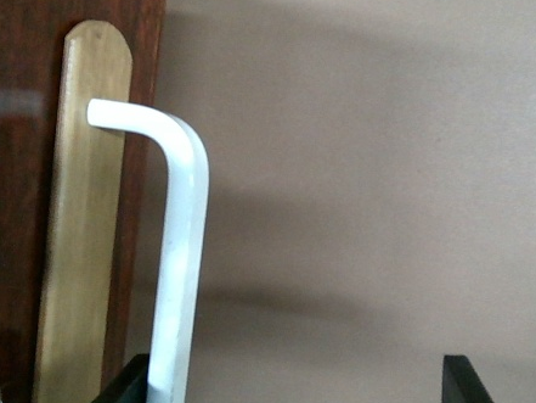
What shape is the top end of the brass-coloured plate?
The top end of the plate is rounded.
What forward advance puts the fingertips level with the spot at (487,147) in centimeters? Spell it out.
ten centimetres
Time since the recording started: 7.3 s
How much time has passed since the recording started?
7.3 seconds
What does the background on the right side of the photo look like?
It is a plain, pale beige-grey surface with soft shadows on it.
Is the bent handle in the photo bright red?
No, the bent handle is white.
